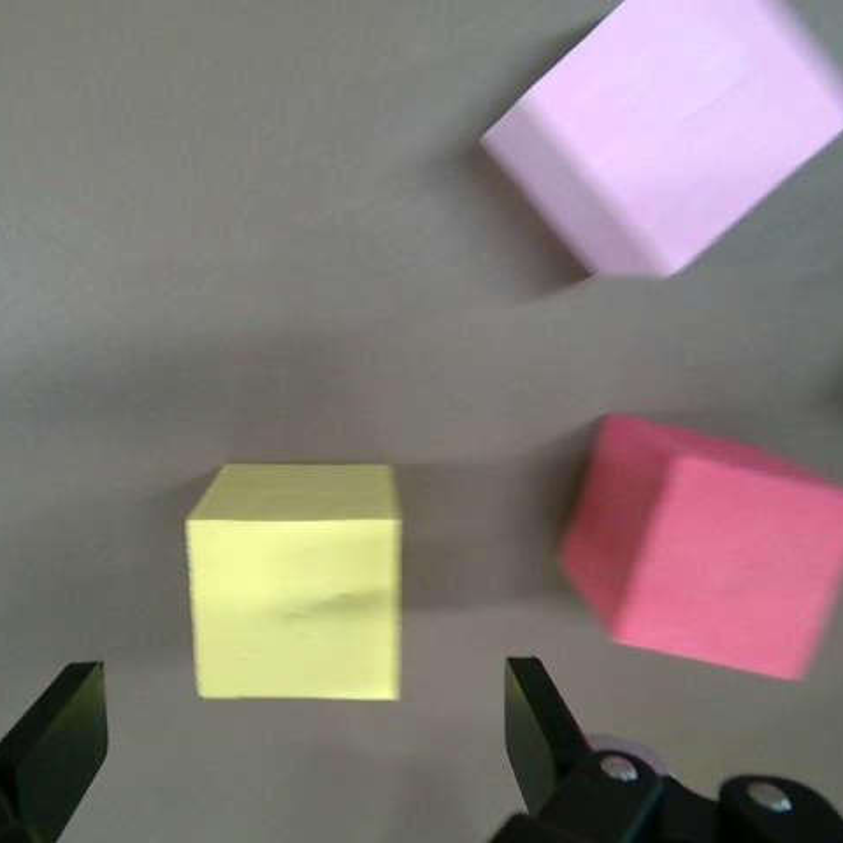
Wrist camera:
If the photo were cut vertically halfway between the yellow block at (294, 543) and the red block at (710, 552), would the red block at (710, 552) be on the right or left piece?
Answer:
Right.
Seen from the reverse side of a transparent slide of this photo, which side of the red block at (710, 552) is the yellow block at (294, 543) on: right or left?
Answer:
Right.
